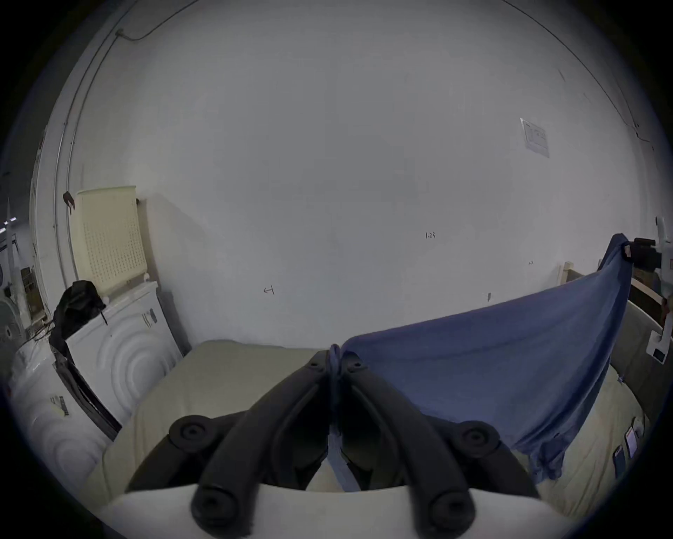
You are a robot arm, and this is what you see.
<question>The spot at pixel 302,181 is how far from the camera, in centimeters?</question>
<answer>64.7 cm.</answer>
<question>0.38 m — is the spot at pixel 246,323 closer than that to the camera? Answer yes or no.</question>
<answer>No.</answer>
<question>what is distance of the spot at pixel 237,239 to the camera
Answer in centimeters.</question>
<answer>72.7 cm.</answer>
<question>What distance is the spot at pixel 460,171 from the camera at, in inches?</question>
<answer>23.5 in.</answer>
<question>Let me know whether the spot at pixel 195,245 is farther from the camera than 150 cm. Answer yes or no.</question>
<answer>No.</answer>
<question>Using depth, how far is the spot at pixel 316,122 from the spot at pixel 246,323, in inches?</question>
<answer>34.8 in.</answer>
